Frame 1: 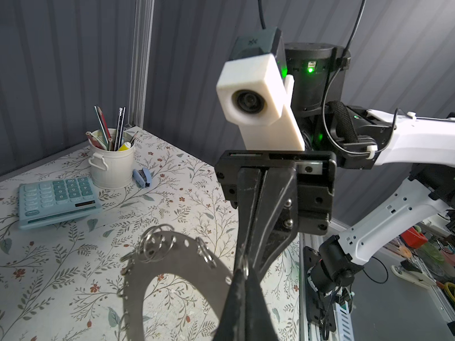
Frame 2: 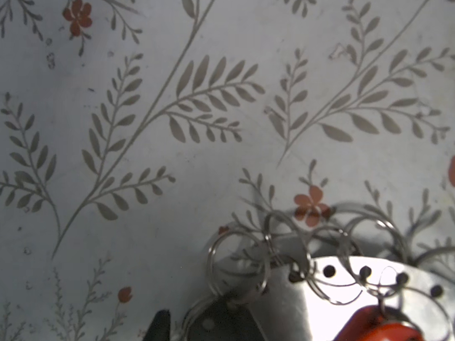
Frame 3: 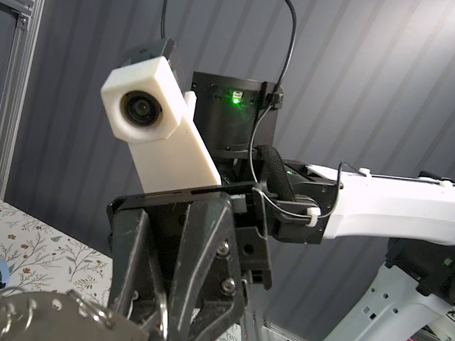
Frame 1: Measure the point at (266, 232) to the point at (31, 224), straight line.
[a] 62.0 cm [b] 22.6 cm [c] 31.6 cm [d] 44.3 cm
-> [d]
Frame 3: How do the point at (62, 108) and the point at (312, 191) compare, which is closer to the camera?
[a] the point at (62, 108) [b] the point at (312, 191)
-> [b]
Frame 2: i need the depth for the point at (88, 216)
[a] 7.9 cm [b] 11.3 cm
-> [b]
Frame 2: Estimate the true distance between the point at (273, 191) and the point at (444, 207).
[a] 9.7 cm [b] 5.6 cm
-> [b]
